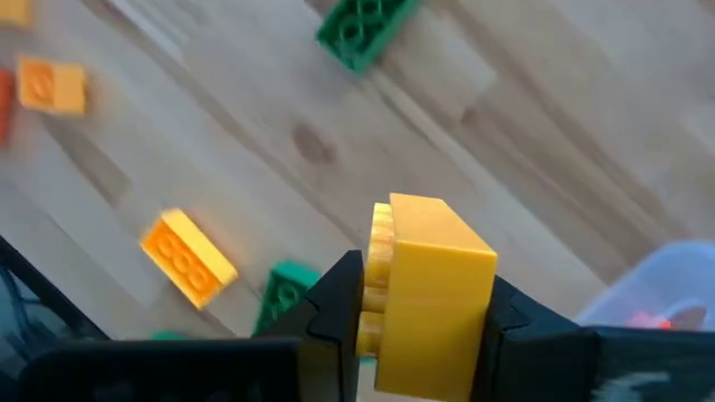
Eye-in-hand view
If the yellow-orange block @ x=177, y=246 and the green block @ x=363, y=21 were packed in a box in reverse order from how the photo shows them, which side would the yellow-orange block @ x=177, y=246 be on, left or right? Right.
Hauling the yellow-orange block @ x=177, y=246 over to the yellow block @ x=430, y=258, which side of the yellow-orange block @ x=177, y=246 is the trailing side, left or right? Left.
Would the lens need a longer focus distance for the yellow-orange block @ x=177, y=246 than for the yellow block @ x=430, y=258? Yes.
